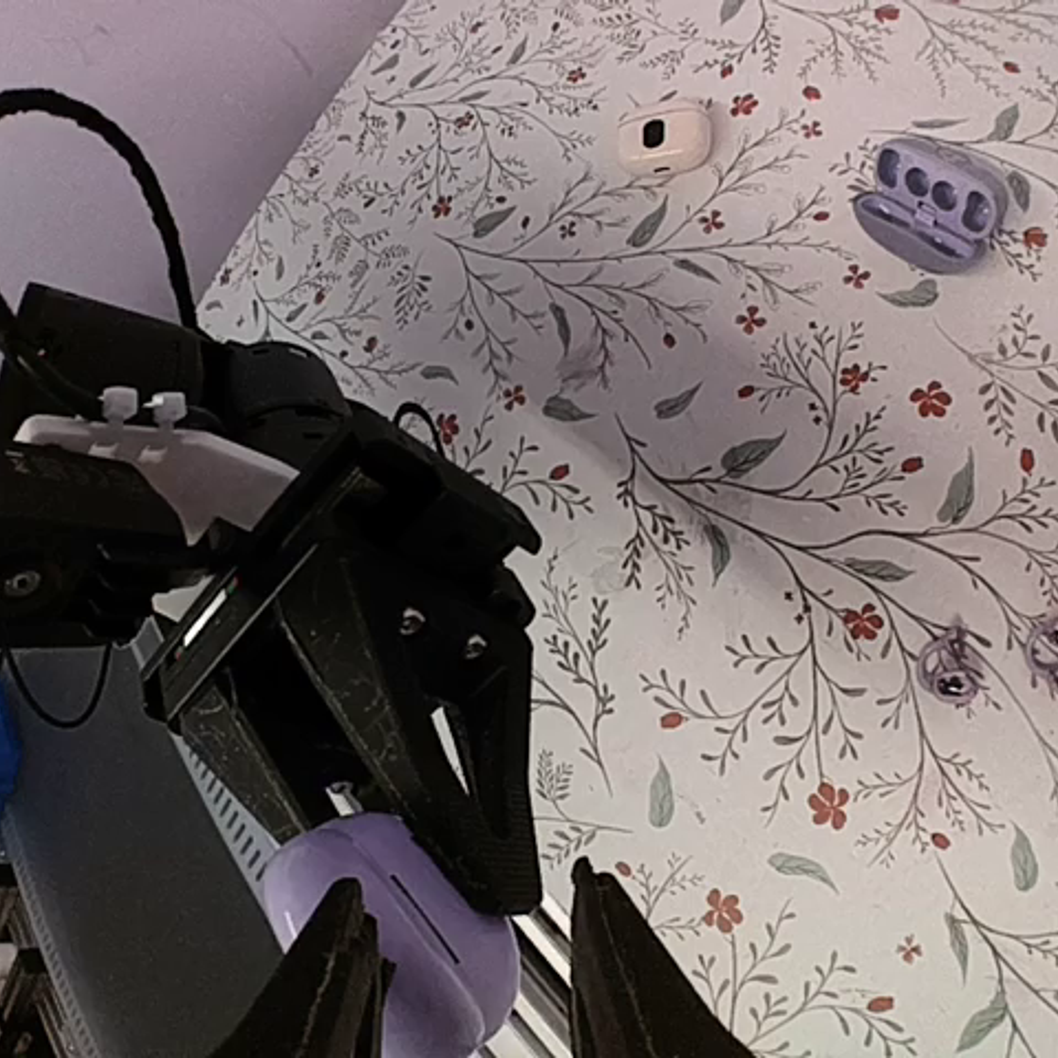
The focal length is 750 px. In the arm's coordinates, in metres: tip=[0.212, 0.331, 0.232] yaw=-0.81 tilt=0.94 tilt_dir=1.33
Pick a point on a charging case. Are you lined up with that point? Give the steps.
Charging case: pixel (935, 208)
Spot straight below the gripper: (808, 786)
Offset right in the image ≈ 0.103 m
Offset up in the image ≈ 0.224 m
Image right, in the arm's axes = (cos(yaw), sin(yaw)) = (cos(-0.81), sin(-0.81)) = (0.689, -0.724)
Image up, in the arm's axes = (-sin(yaw), cos(yaw)) = (0.724, 0.689)
Move = offset right · image right + offset up · image up = 0.103 · (0.689, -0.724) + 0.224 · (0.724, 0.689) = (0.233, 0.080) m
New position = tip + move = (0.212, 0.331) + (0.233, 0.080) = (0.445, 0.411) m
Length of the move = √(0.233² + 0.080²) = 0.246 m
Lined up (within 0.02 m)? 0.246 ≥ 0.02, so no
